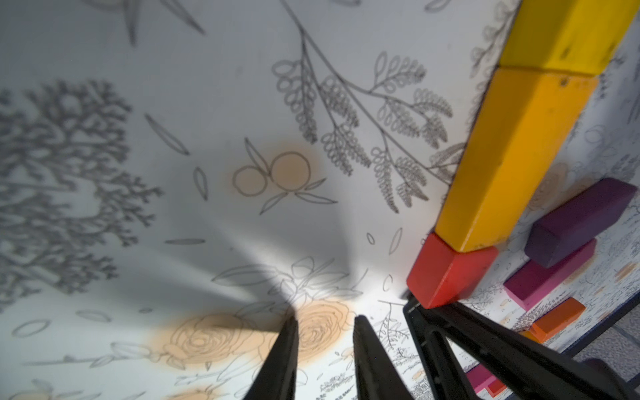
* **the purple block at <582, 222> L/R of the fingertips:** Right.
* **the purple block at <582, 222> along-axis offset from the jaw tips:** 4.5cm.
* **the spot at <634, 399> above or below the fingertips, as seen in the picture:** Below.
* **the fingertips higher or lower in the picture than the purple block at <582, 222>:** Lower.
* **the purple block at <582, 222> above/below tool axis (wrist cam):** 2.0cm up.
